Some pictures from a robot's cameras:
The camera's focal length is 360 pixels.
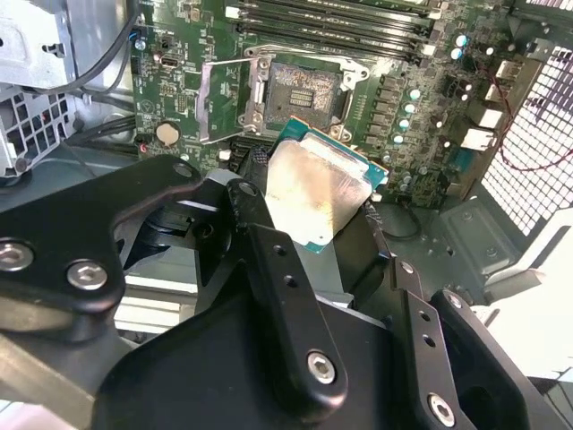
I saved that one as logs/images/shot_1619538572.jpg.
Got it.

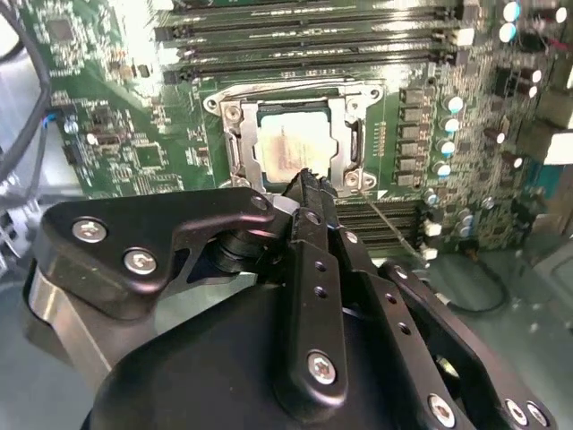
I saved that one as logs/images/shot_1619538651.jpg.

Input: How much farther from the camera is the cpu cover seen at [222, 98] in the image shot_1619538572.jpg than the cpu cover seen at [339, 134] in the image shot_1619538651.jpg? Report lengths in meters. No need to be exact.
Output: 0.10
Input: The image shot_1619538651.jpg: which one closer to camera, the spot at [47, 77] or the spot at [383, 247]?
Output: spot at [47, 77]
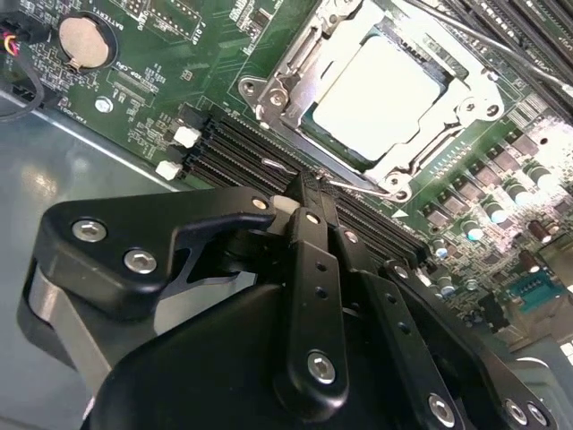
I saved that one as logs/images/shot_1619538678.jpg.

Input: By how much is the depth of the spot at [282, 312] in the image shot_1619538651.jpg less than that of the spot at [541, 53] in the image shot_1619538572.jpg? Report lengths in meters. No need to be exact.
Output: 0.17
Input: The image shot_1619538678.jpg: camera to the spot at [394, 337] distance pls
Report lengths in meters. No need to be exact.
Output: 0.08
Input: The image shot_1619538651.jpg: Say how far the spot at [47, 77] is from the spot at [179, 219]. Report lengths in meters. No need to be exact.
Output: 0.16
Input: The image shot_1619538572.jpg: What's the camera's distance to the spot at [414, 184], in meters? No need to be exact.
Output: 0.35
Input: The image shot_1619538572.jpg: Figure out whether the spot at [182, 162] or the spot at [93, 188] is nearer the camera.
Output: spot at [93, 188]
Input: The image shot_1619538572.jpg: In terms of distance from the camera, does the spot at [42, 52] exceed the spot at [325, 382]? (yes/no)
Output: yes
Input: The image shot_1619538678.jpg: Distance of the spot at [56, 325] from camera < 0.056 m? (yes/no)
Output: no
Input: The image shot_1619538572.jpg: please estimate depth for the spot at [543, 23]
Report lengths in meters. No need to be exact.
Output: 0.24
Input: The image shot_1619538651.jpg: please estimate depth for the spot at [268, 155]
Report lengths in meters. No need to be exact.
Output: 0.21
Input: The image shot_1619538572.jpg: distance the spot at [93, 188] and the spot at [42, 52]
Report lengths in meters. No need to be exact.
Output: 0.19
